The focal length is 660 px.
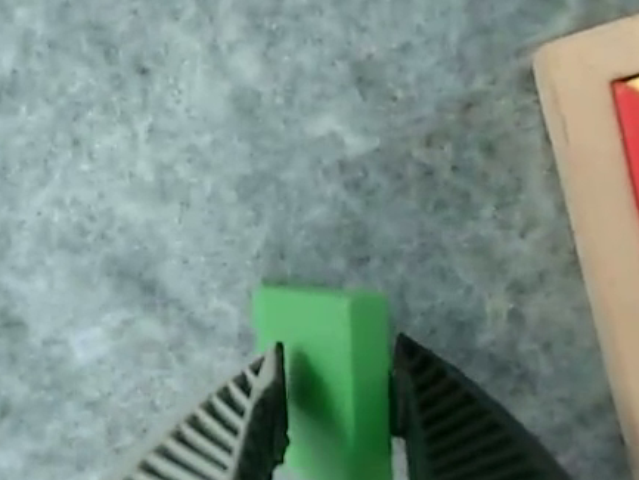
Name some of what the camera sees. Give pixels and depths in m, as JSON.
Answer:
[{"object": "grey felt", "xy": [65, 104], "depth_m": 0.138}, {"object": "square wooden tray", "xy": [579, 177], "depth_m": 0.121}]

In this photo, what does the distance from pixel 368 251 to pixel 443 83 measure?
1.41 inches

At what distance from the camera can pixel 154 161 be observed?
137 millimetres

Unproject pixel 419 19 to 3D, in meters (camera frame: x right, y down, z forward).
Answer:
(0.019, -0.042, 0.129)

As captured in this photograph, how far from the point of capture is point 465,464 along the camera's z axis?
9.3 centimetres

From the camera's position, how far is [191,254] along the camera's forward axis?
0.452 ft

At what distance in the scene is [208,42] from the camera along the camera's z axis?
0.134 meters

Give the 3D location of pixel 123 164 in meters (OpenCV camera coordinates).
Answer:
(-0.039, -0.015, 0.137)

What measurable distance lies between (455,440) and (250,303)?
5.5cm

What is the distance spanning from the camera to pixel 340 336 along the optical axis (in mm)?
111

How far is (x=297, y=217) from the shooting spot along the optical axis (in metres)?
0.135

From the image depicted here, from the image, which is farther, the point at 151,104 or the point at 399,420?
the point at 151,104

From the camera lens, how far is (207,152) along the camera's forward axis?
0.135 metres

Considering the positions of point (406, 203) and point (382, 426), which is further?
point (406, 203)

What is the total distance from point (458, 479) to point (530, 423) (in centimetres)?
5.0

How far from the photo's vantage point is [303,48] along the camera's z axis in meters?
0.132

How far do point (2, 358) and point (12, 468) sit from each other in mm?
25
